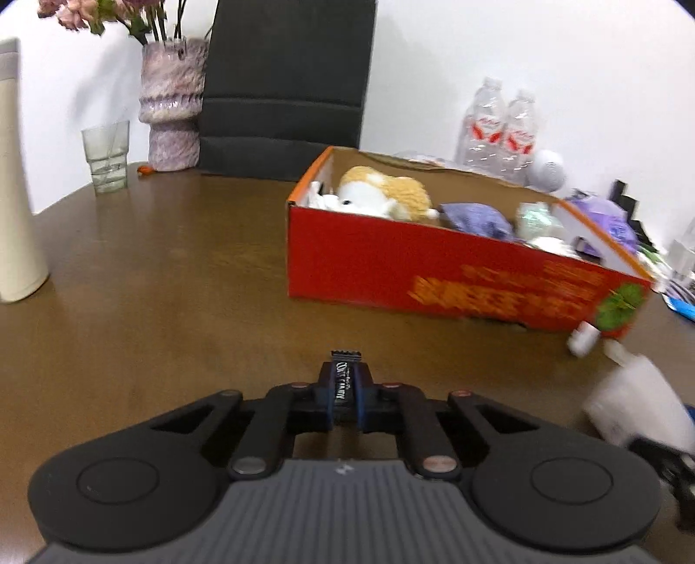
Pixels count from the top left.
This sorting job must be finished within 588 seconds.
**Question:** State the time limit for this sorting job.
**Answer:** 588 seconds

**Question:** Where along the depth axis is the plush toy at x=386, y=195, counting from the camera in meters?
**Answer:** 0.319

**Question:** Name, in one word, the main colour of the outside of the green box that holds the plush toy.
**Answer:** Red

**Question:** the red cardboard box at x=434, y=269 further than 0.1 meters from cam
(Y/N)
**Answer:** Y

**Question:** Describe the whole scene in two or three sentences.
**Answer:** A black gripper reaches over a brown tabletop, with a small dark item with white lettering between its fingers. Behind it is an open red box holding a yellow and white plush toy and other items. Further back are a glass, a vase of flowers, a dark chair back and two clear bottles against a white wall.

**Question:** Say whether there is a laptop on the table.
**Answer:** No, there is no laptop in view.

